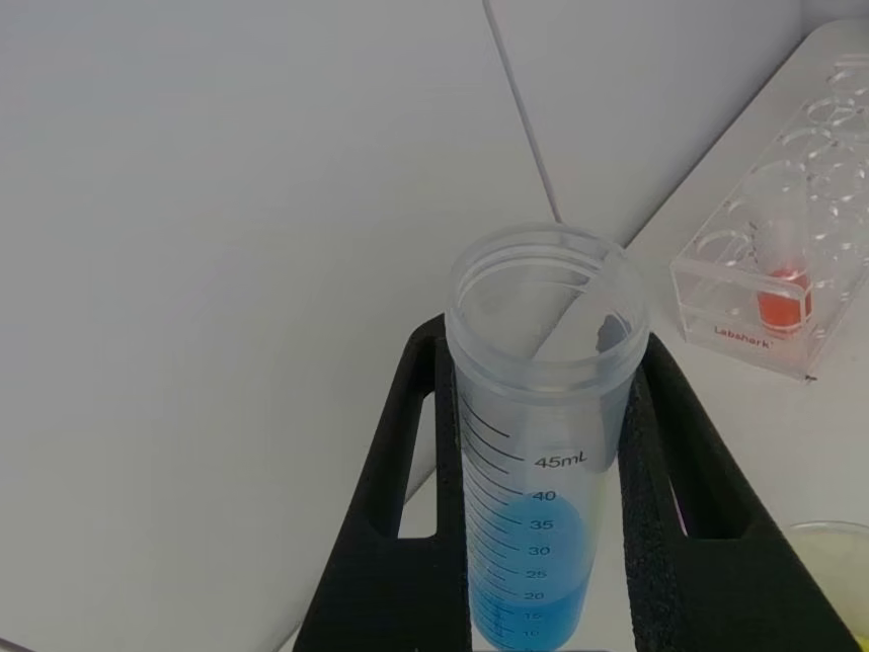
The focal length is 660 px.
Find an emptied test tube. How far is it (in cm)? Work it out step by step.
Location: (777, 180)
Edges: (771, 163), (794, 332)
Apparent span = √((794 - 771)² + (332 - 163)²) = 171 px
Real span ≈ 10.0 cm
Distance from the camera = focal length × real span / apparent span = 660 × 10.0 / 171 = 38.6 cm
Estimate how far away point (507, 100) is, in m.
0.42
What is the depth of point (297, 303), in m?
0.35
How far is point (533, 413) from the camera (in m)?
0.10
